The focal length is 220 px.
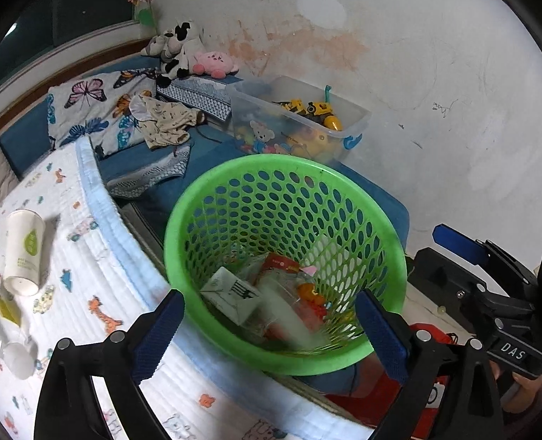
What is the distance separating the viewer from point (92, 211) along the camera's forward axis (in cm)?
20.7

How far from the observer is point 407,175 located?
704mm

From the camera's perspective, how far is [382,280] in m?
0.235

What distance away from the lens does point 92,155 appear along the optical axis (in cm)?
27.7

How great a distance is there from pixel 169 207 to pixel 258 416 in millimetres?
592

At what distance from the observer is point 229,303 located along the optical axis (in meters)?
0.218

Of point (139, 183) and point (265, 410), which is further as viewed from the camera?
point (139, 183)

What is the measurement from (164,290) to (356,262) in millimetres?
260

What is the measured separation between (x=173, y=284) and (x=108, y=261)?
0.089m

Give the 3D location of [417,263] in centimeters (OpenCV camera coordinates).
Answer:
(9.2, 2.6, 11.4)

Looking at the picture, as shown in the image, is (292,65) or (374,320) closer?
(374,320)

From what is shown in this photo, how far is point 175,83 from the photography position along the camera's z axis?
0.868 meters

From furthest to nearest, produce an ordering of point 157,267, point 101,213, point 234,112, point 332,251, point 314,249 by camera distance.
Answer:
point 234,112
point 314,249
point 332,251
point 101,213
point 157,267

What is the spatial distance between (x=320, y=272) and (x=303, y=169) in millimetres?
192

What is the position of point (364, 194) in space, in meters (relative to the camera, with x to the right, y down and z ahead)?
(0.132, -0.037, 0.288)

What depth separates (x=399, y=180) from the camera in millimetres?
736

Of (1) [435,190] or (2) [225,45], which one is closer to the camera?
(1) [435,190]

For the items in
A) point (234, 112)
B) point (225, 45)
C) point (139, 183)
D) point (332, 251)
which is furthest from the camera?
point (225, 45)

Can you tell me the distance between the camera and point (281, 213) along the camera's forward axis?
0.367 meters

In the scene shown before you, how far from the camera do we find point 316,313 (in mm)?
300

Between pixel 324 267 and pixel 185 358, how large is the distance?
291 millimetres

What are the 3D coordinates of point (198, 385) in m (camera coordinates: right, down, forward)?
(-0.057, 0.129, 0.127)

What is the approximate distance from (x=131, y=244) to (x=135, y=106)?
2.920 ft
